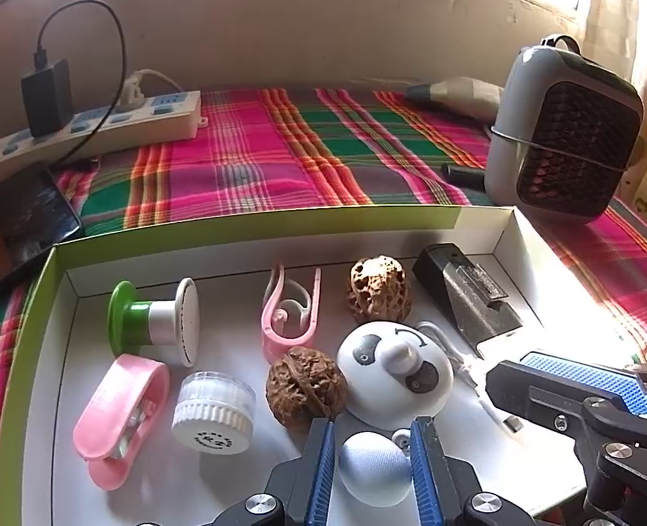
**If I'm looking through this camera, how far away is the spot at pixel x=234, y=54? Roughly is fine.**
Looks like 43 centimetres.

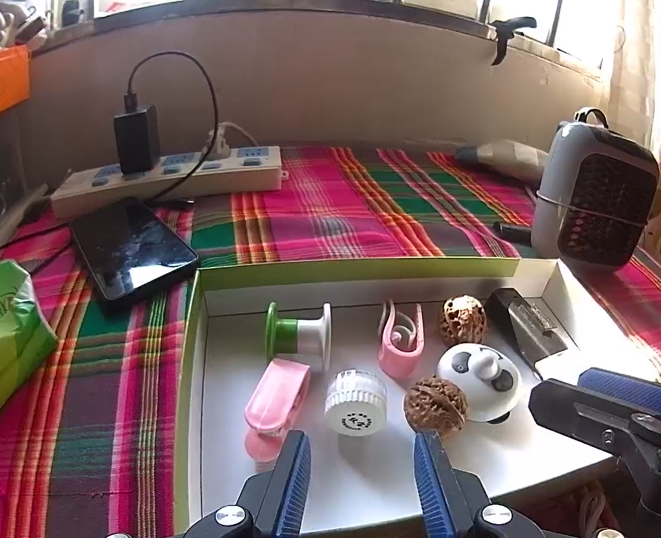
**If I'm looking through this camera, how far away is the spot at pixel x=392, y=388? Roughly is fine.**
Looks like 19 centimetres.

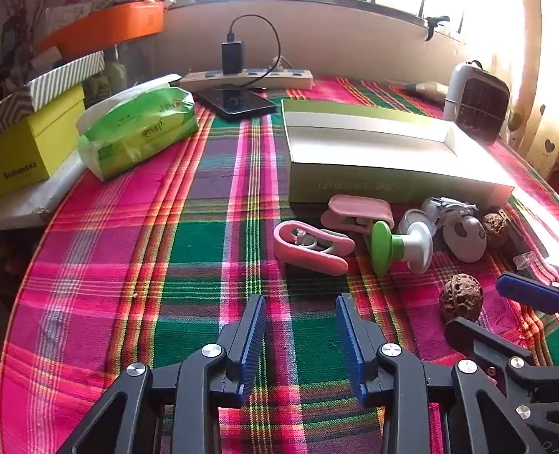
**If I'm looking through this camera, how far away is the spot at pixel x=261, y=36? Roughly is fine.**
Looks like 49 centimetres.

